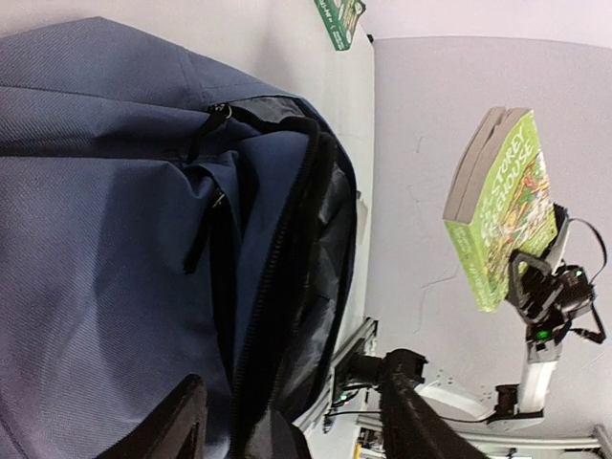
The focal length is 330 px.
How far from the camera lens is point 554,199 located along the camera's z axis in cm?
60.0

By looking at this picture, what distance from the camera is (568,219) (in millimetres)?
320

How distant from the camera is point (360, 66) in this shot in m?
0.634

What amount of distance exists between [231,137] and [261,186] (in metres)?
0.055

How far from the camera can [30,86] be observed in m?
0.090

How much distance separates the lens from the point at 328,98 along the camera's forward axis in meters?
0.475

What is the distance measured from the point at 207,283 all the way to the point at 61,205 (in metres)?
0.114

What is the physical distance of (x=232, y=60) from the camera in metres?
0.263

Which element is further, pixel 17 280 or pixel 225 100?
pixel 225 100

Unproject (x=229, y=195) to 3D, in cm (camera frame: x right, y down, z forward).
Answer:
(-3.9, -1.6, 18.2)

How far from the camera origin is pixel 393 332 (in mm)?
774

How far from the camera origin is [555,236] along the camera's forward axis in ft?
1.048

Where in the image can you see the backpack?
(115, 239)

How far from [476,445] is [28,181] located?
981 mm

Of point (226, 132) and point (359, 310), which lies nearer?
point (226, 132)

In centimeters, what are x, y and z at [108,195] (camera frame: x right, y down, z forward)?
(-8.3, -1.2, 12.7)

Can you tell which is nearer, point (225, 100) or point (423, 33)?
point (225, 100)

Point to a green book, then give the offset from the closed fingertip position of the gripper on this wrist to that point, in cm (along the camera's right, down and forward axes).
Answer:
(502, 201), offset (18.0, -7.2, 15.5)

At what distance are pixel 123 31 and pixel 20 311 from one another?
0.146 metres
